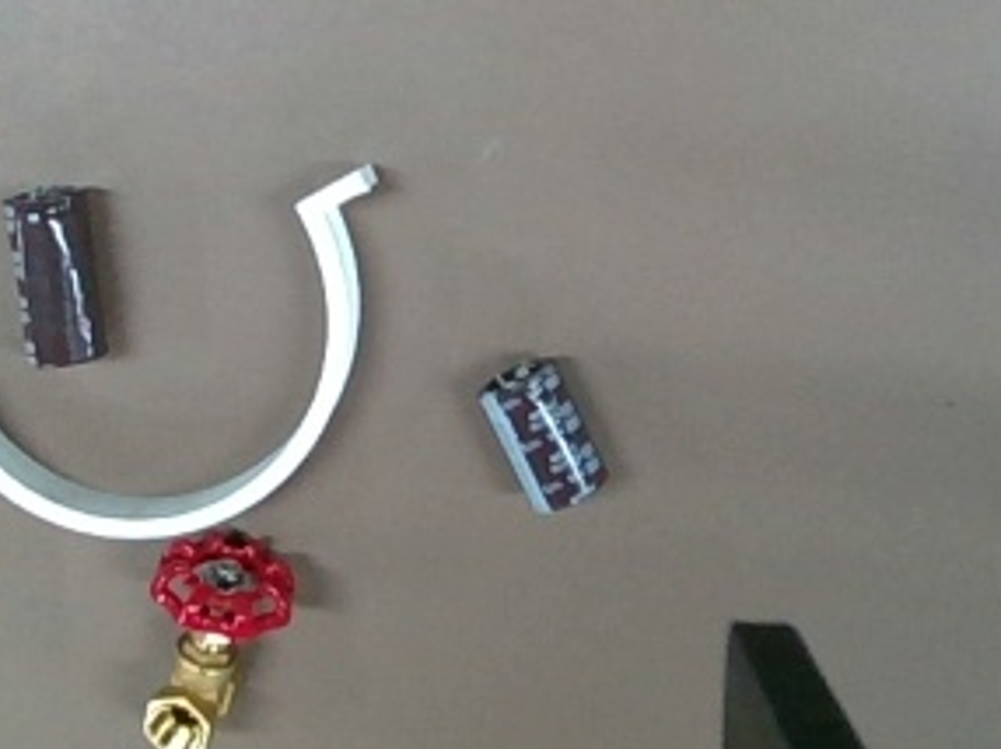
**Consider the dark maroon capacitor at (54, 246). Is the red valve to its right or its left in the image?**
Right

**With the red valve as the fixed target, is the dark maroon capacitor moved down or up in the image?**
Down

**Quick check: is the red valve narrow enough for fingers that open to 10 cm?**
Yes

